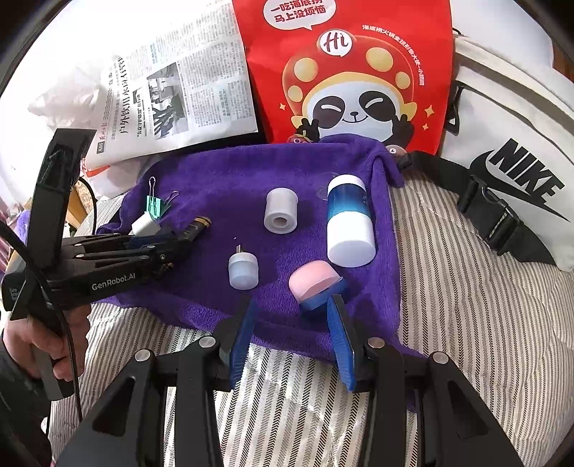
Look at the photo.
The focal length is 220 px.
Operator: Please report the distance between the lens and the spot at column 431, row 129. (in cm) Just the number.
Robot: 19.7
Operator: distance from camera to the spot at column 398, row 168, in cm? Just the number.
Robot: 21.9
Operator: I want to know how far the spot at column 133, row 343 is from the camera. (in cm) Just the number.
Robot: 15.6
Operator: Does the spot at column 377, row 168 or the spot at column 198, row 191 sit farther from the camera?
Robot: spot at column 198, row 191
